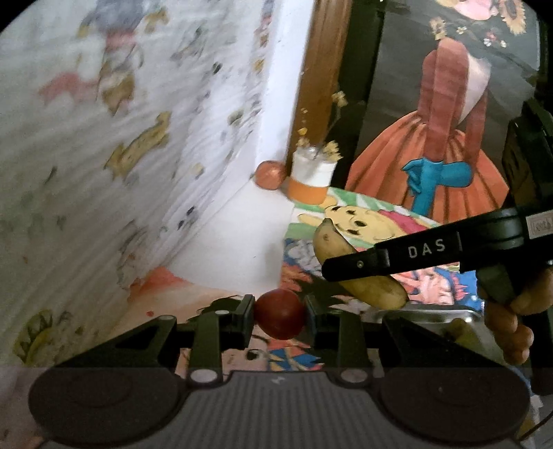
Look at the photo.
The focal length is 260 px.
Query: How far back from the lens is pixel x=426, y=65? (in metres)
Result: 0.525
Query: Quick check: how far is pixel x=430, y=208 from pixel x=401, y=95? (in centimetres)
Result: 37.9
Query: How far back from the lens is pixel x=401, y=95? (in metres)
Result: 0.598
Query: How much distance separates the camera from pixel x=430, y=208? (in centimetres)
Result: 74.3
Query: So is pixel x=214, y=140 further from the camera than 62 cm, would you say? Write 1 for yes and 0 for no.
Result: 0
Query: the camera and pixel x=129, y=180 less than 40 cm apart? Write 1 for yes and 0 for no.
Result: 1
